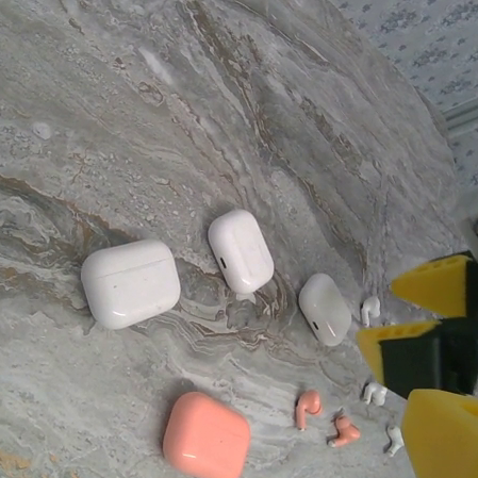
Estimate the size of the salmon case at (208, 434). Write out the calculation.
Real span ≈ 4.3 cm
Endpoints: (195, 475), (219, 402)
Span in pixels = √((219 − 195)² + (475 − 402)²) = 77 px
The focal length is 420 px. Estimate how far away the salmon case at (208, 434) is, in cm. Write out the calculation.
Distance = focal length × real span / span in pixels = 420 × 4.3 / 77 = 23.5 cm
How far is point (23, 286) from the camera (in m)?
0.21
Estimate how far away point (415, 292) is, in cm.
35.5
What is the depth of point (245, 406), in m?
0.29
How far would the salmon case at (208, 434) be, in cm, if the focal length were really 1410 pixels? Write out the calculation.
Distance = focal length × real span / span in pixels = 1410 × 4.3 / 77 = 78.7 cm
